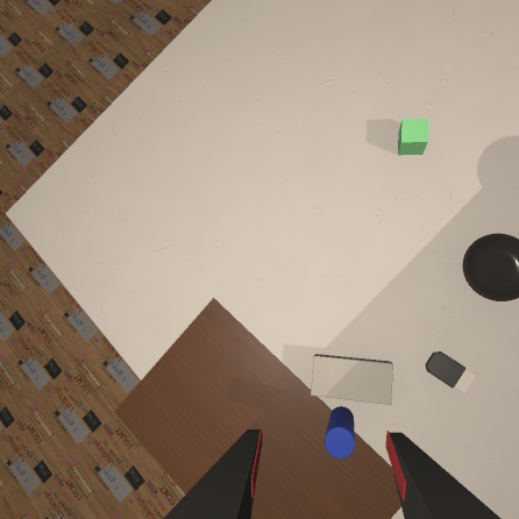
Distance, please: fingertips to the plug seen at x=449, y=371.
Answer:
approximately 28.2 cm
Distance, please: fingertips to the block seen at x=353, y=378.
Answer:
approximately 23.8 cm
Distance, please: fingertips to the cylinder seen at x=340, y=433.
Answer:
approximately 18.6 cm
